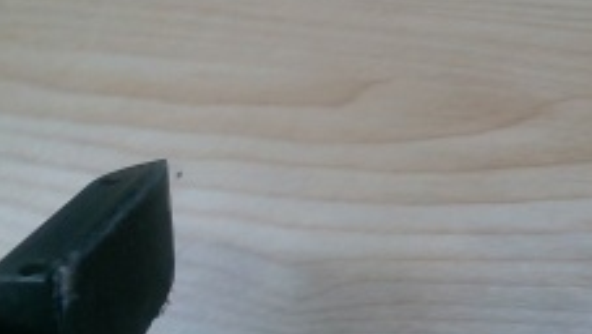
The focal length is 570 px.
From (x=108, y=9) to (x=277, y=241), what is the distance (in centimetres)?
12.0

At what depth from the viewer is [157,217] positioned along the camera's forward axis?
0.092 meters

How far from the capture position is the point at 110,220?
0.254ft

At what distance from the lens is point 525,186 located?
143 millimetres

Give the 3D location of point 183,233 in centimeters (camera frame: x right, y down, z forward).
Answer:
(-2.7, 1.7, 14.3)

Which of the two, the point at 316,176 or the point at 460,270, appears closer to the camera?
the point at 460,270

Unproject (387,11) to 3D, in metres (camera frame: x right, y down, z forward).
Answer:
(0.032, -0.054, 0.196)

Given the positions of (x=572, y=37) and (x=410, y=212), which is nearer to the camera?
(x=410, y=212)

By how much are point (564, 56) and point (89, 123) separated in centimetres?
14.7

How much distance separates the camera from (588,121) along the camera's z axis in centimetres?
15.6

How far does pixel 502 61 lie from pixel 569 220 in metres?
0.061

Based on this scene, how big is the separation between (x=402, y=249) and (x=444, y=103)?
0.053 metres

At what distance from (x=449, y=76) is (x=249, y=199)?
74 mm

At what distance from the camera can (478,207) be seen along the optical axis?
0.140 m

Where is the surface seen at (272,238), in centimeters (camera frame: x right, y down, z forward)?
(-0.5, 1.8, 13.9)

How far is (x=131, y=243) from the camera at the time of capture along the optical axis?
8.3 centimetres

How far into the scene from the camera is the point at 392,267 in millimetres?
132

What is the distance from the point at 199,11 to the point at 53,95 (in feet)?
0.188

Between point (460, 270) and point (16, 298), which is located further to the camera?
point (460, 270)

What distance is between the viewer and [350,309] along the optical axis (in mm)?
126

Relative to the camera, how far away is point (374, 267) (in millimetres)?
132

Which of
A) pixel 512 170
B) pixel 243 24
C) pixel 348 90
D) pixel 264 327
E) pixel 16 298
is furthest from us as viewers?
pixel 243 24

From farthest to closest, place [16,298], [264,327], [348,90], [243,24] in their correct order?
[243,24] → [348,90] → [264,327] → [16,298]
